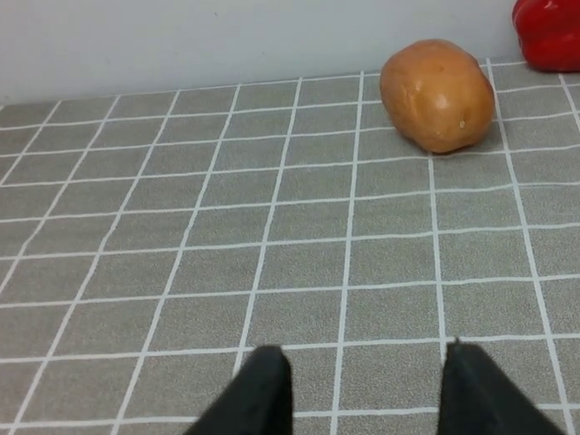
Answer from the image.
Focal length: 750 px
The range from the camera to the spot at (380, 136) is 18 inches.
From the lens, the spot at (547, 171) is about 16 inches away.
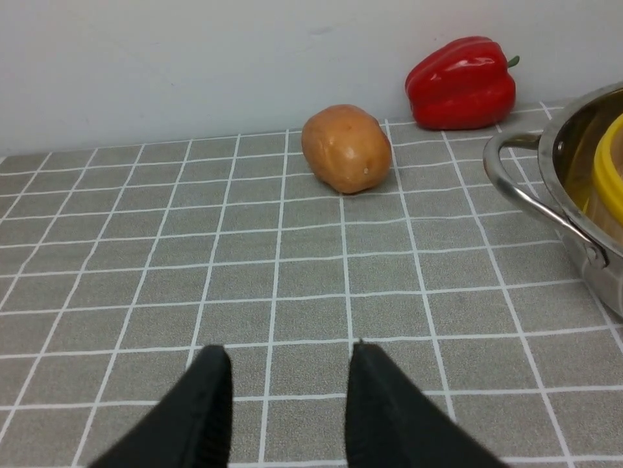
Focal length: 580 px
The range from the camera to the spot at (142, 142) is 22 inches.
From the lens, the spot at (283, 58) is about 20 inches away.
